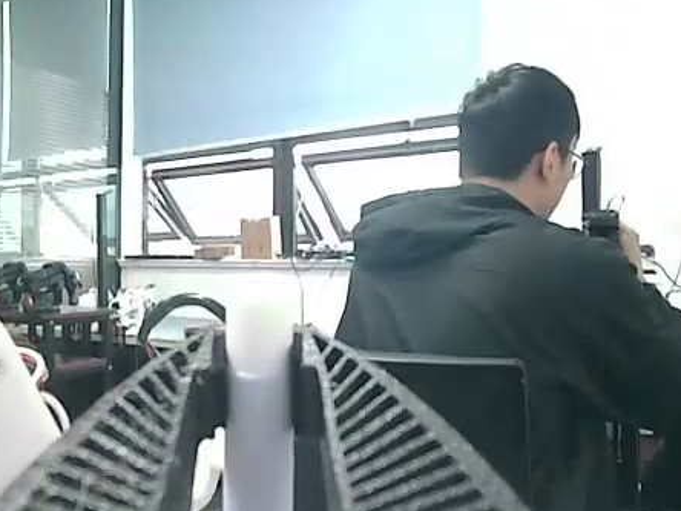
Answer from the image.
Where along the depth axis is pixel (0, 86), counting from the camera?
Approximately 2.94 meters.

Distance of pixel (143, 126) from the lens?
Approximately 3.11 meters.

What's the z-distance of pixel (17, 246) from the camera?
Approximately 2.97 meters.

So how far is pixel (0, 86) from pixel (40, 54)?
Approximately 0.23 meters.

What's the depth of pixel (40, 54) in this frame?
Approximately 3.03 meters.

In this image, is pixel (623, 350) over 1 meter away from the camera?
No.

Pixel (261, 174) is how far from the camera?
Approximately 2.74 meters.

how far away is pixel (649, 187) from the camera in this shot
Approximately 1.91 meters.

